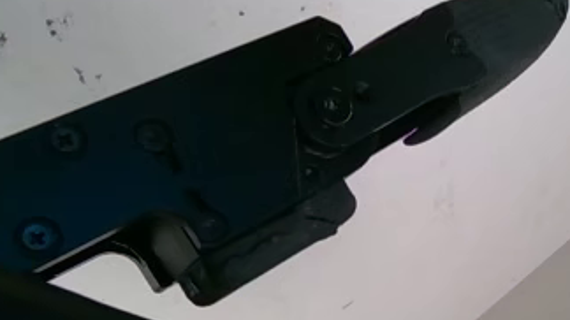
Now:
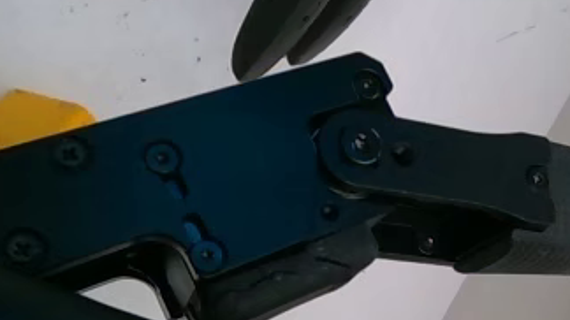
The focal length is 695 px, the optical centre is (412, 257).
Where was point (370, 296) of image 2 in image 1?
[405, 281]
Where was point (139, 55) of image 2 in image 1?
out of view
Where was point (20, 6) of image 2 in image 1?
out of view
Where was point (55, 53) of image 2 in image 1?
out of view
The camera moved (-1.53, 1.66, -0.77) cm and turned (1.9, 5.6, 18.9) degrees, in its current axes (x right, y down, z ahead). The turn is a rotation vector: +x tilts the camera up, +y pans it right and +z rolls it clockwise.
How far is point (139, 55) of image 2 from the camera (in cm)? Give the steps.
Same point in image 1: out of view, so can't triangulate
Estimated depth ≈ 31.4 cm
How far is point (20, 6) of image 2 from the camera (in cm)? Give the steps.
Same point in image 1: out of view, so can't triangulate
Estimated depth ≈ 26.1 cm
